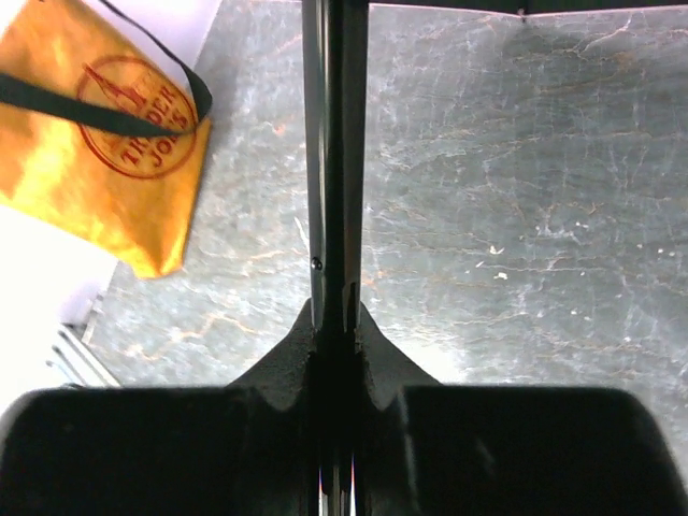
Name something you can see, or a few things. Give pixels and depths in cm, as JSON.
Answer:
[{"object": "shaft", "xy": [334, 161], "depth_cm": 8.1}]

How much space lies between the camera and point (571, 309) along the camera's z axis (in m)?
0.344

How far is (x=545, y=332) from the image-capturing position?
350 millimetres

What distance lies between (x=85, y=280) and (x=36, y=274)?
7.8cm

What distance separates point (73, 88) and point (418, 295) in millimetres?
463

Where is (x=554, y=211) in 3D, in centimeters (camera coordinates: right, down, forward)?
(18.5, -4.2, 36.6)

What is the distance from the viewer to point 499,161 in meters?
0.400

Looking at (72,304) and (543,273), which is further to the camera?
(72,304)

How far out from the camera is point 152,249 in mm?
596

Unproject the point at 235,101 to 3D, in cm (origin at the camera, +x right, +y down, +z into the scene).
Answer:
(-16.0, -23.8, 63.2)

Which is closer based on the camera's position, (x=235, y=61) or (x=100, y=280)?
(x=235, y=61)

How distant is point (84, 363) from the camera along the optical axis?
70.1 cm

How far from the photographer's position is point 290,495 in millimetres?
49

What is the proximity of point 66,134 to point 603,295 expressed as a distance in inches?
23.16

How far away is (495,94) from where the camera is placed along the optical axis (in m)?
0.417

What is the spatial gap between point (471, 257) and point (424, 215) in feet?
0.219

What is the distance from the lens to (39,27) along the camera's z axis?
46.4 cm

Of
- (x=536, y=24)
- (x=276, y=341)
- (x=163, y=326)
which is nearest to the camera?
(x=536, y=24)
